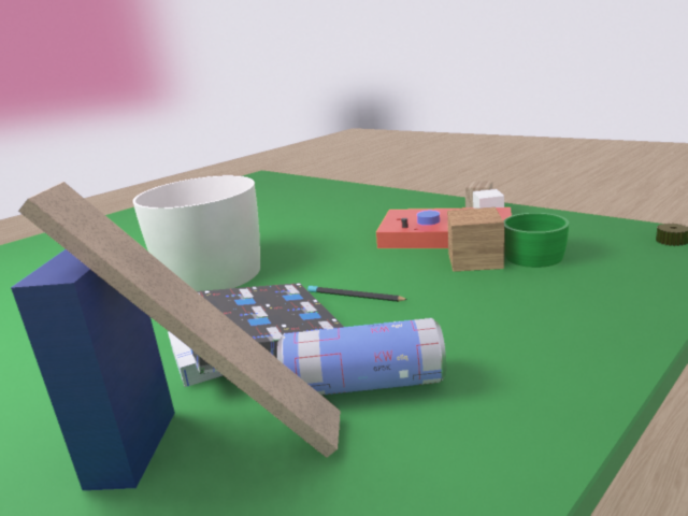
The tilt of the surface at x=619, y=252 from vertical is 90 deg.
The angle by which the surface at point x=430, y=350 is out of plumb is 31 deg.
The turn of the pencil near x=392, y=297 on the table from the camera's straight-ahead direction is 63 deg.
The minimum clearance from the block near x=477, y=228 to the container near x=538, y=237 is 0.004 m.
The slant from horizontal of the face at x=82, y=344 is 90 deg.
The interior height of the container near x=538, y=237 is 0.043 m.
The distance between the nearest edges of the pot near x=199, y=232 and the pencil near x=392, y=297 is 0.093 m.
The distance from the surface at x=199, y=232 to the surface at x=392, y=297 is 0.237 m.
